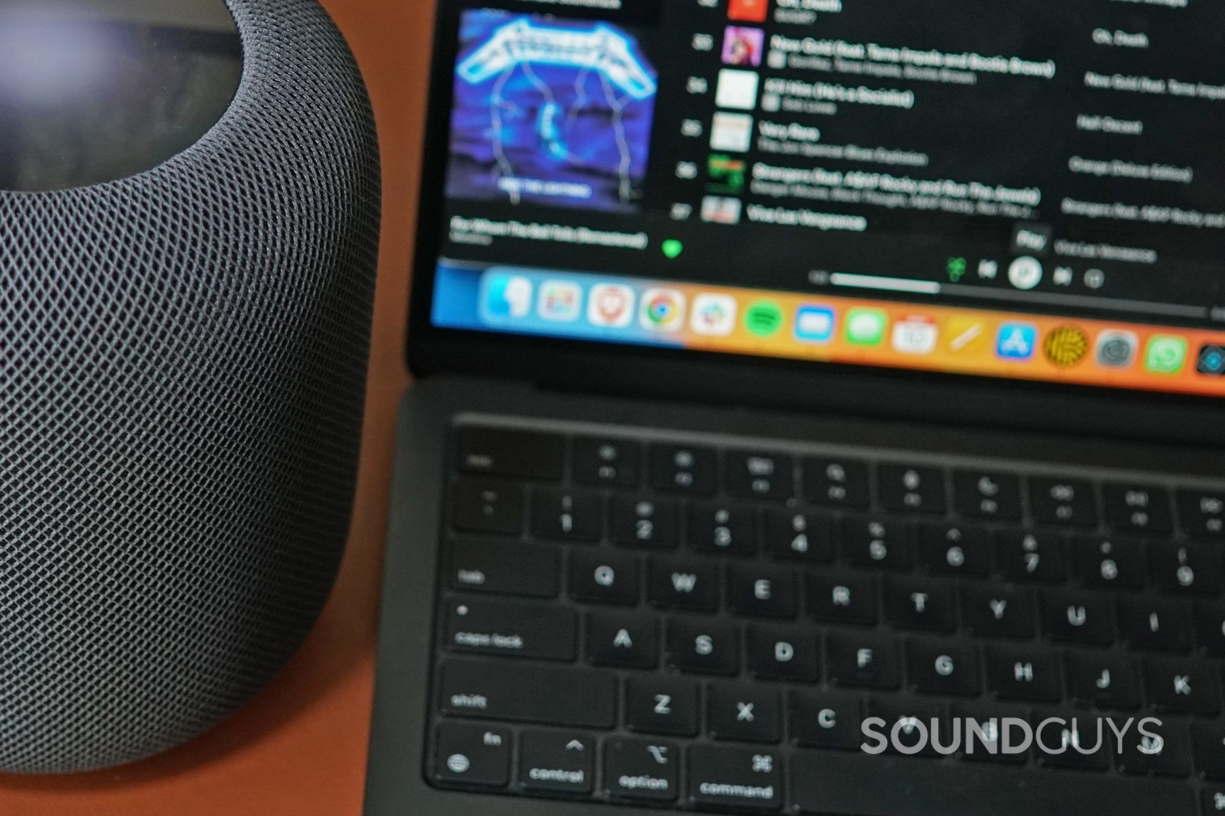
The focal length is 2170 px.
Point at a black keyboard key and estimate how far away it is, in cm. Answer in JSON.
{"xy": [528, 692], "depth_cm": 50.8}
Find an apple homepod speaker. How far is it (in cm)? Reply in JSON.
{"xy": [33, 317], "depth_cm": 40.2}
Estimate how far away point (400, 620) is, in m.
0.519
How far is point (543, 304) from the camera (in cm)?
56.8
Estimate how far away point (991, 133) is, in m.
0.548
